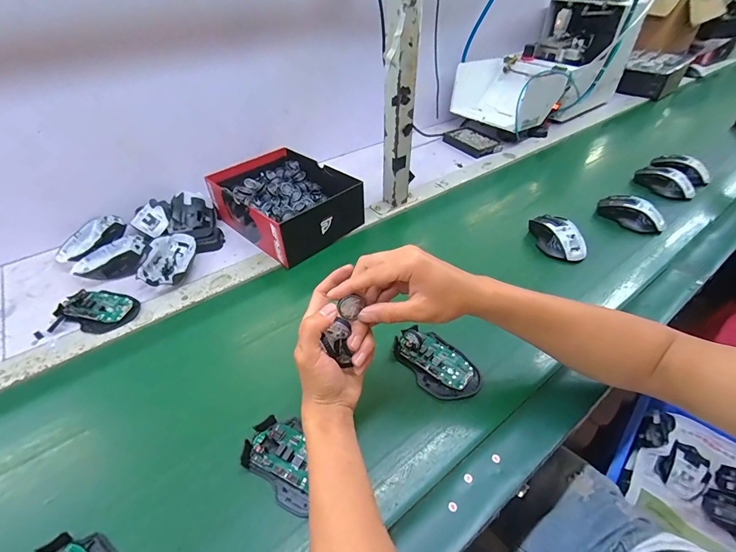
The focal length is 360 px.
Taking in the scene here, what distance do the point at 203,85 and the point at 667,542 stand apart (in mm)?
1024

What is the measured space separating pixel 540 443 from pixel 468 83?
952 mm

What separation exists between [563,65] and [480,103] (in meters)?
0.222

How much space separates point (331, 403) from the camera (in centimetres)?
34.2

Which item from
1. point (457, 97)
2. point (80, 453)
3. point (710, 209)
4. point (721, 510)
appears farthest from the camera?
point (457, 97)

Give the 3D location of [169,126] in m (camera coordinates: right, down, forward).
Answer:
(-0.404, -0.304, 0.740)

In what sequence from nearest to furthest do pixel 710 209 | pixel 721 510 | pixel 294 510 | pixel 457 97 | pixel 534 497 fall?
pixel 294 510 < pixel 534 497 < pixel 721 510 < pixel 710 209 < pixel 457 97

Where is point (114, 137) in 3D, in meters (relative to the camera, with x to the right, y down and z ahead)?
(-0.486, -0.265, 0.699)

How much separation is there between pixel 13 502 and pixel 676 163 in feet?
3.944

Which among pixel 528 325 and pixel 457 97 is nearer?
pixel 528 325

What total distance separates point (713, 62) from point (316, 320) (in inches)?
82.06

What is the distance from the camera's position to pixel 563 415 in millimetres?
426

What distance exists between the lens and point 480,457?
38.3 centimetres

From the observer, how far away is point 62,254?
2.019 ft

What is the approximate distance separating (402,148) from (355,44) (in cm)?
29.3

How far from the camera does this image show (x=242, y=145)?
826mm

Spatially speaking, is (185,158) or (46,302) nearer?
(46,302)

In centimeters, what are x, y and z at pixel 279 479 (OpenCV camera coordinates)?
(-8.9, 20.5, 36.6)

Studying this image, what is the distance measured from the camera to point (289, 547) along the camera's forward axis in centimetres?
32.9

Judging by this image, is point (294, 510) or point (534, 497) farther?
point (534, 497)

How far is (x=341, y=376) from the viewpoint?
346 millimetres

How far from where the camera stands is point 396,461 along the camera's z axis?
0.381 m

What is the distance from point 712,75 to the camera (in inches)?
58.78
